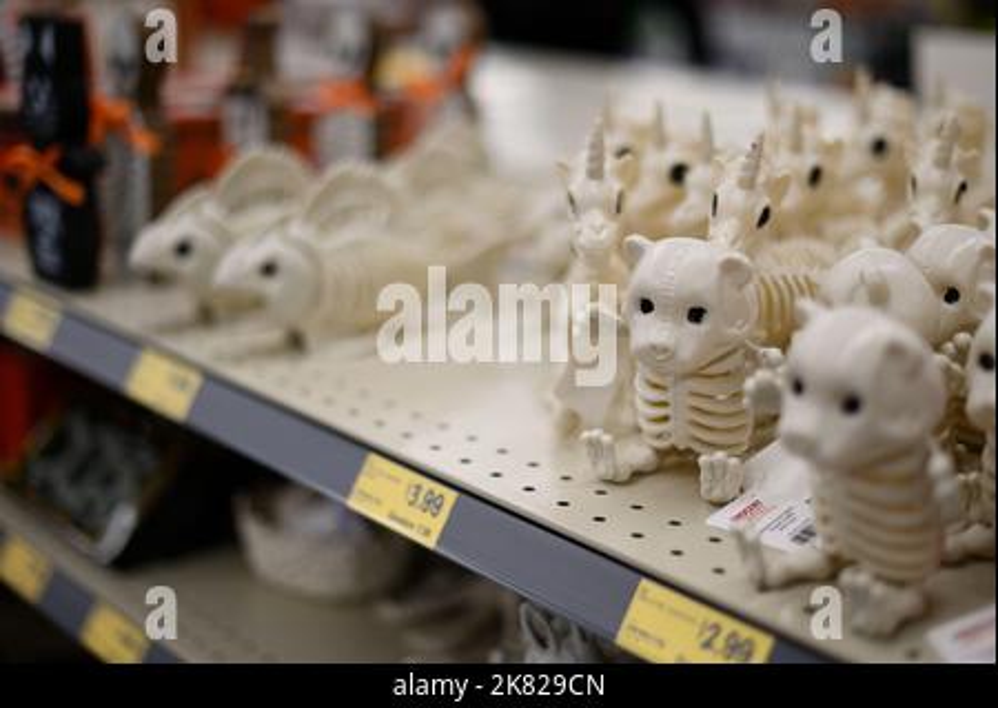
[request] What is the longest dimension of the price tag holder near (688, 631)? Measure in centimetres.
[reply] The estimate for the length of the price tag holder near (688, 631) is 5.8 cm.
[request] camera to the price tag holder near (688, 631) distance pls
Measure in centimetres.
[reply] The estimated depth of the price tag holder near (688, 631) from the camera is 78.1 cm.
